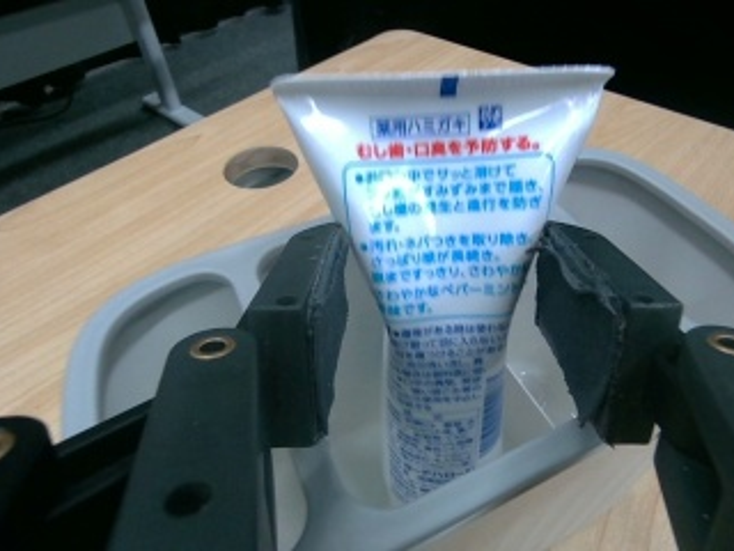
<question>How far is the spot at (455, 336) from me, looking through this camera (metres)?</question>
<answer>0.096 m</answer>
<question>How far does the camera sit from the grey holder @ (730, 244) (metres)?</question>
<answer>0.114 m</answer>
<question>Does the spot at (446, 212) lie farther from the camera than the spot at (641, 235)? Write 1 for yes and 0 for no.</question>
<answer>0</answer>
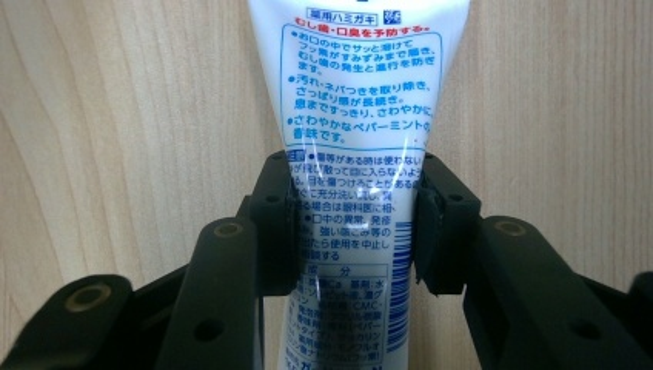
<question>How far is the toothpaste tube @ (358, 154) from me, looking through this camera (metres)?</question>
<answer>0.085 m</answer>
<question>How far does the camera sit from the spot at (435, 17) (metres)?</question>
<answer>0.083 m</answer>
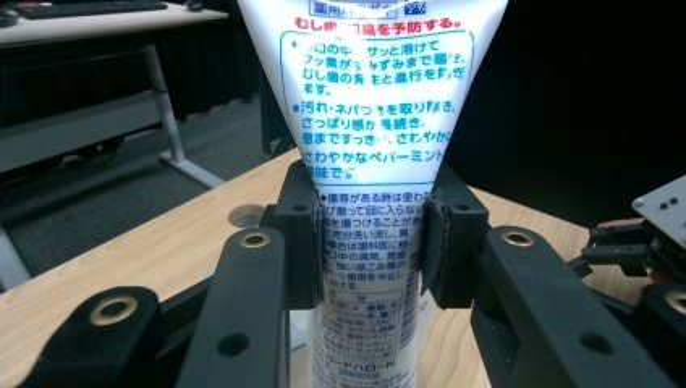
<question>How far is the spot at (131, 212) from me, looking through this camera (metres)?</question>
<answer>1.436 m</answer>
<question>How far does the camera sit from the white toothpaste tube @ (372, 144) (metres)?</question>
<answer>0.086 m</answer>
